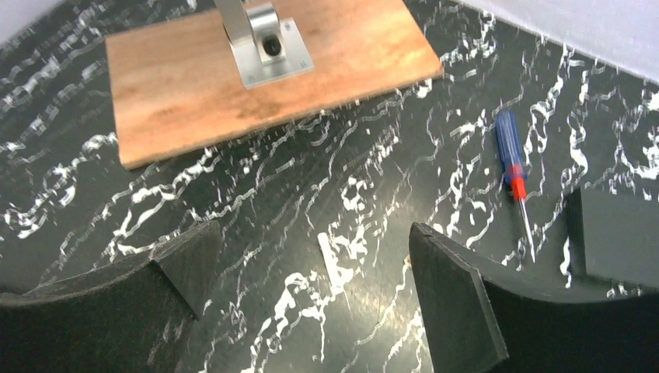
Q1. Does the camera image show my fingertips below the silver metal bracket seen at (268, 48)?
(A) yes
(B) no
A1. (A) yes

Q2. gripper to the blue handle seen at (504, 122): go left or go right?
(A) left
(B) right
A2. (B) right

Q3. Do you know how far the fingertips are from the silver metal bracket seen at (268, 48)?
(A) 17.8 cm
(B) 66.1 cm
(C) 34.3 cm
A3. (C) 34.3 cm

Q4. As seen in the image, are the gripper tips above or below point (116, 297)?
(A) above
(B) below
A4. (A) above

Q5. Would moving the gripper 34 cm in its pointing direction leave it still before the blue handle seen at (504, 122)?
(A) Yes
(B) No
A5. (B) No

